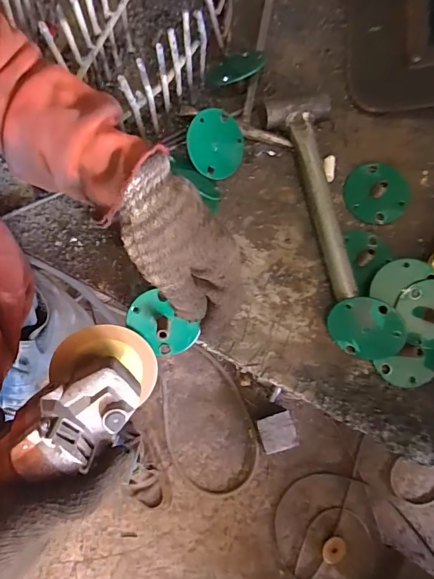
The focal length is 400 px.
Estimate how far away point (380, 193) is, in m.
0.414
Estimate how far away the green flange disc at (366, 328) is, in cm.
37.0
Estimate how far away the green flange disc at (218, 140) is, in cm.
41.9
